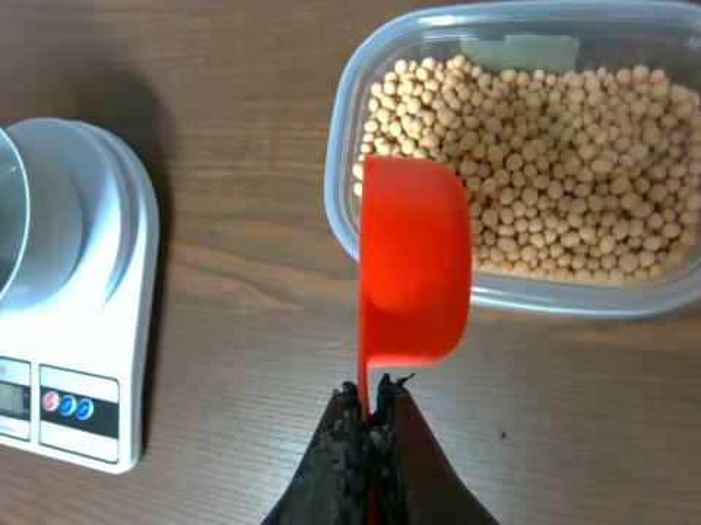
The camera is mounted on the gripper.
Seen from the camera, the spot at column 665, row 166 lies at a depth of 18.5 cm.
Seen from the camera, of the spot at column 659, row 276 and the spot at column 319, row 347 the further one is the spot at column 319, row 347.
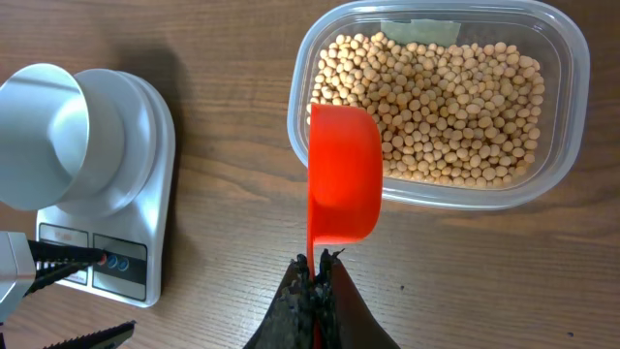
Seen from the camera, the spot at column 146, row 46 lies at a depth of 33.1 cm.
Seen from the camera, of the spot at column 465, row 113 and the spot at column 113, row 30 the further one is the spot at column 113, row 30.
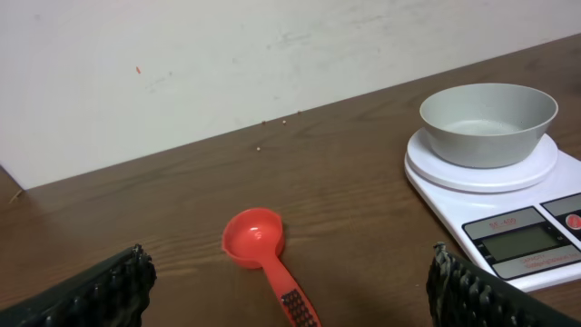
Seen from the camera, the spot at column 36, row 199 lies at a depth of 57.4 cm.
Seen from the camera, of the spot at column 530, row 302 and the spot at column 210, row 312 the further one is the spot at column 210, row 312.
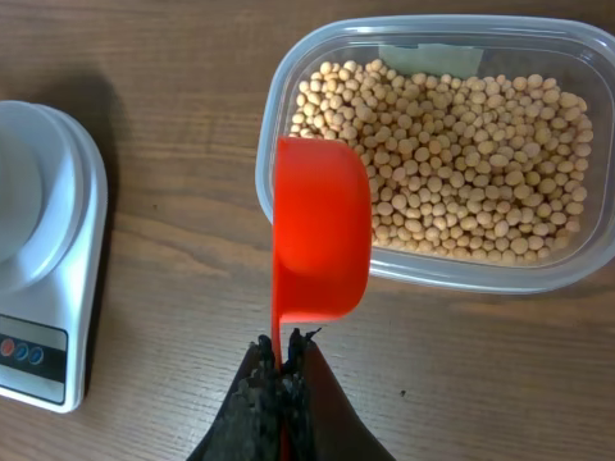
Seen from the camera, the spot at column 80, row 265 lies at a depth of 27.7 cm.
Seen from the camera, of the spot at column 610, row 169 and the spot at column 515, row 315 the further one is the spot at column 515, row 315.
